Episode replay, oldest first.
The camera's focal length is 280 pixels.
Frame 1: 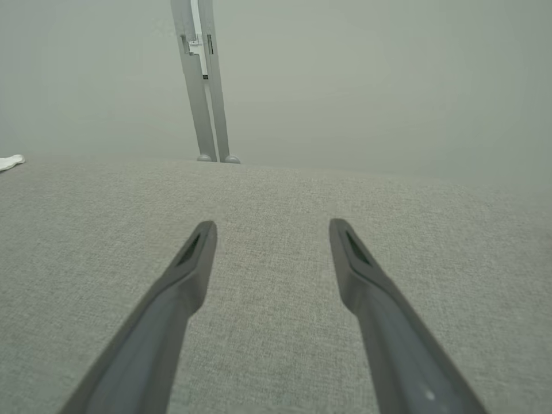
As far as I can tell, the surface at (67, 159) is 42.7 cm from the camera.
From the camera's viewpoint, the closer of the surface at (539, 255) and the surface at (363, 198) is the surface at (539, 255).
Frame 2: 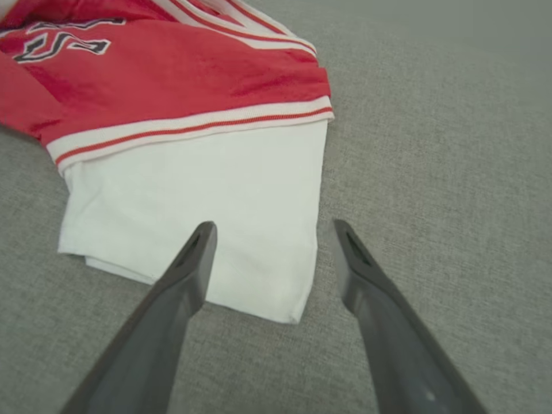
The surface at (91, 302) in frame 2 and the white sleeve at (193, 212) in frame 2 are 6.2 cm apart.
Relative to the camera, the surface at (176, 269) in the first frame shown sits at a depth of 8.4 cm.
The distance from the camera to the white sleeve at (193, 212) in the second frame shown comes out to 14.4 cm.
